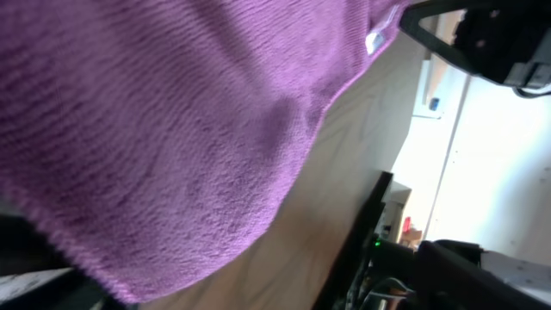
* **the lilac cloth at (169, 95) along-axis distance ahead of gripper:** 17 millimeters
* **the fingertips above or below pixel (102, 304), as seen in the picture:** above
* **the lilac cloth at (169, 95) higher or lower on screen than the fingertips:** higher
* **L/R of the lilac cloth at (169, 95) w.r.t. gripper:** left
